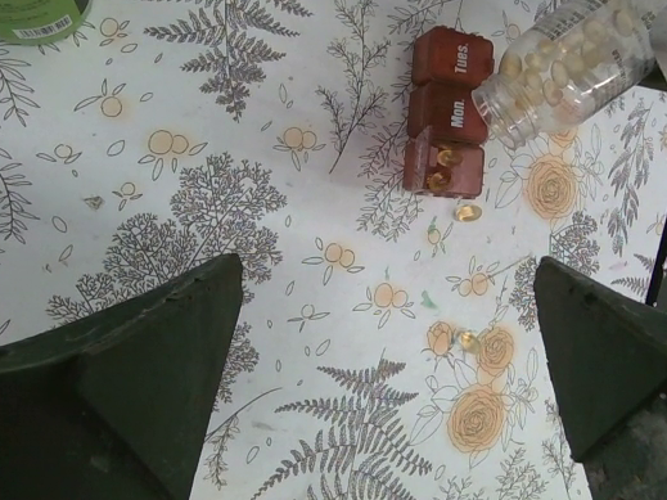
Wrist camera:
Q: how far forward must the claw go to be level with the pill at <510, 63>
I need it in centimetres.
A: 11.4
Q: Ignoring left-right and up-down, how far ahead of the fingers along the approach axis is the bottle at <587, 52>, in centimetres?
A: 10.7
Q: Check whether the end effector's approach axis comes within 2.5 cm of the pill at <510, 63>. Return a boolean.
A: false
